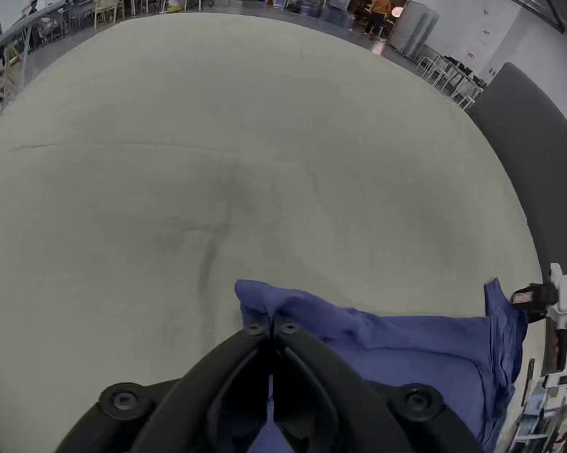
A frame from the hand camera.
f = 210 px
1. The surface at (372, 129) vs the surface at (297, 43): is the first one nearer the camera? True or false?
True.
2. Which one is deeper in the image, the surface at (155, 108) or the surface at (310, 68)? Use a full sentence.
Of the surface at (310, 68) and the surface at (155, 108), the one farther from the camera is the surface at (310, 68).
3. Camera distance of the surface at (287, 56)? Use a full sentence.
The distance from the camera to the surface at (287, 56) is 39.2 centimetres.
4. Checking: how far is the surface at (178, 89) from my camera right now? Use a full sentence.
In camera coordinates, the surface at (178, 89) has a depth of 25.9 centimetres.
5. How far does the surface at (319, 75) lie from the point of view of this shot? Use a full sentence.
From the lens, the surface at (319, 75) is about 37.4 centimetres away.
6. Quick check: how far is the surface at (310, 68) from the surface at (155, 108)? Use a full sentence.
Measured in 3D, the distance from the surface at (310, 68) to the surface at (155, 108) is 34.5 centimetres.
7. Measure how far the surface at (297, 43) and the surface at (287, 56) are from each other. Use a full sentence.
The distance from the surface at (297, 43) to the surface at (287, 56) is 15.6 centimetres.
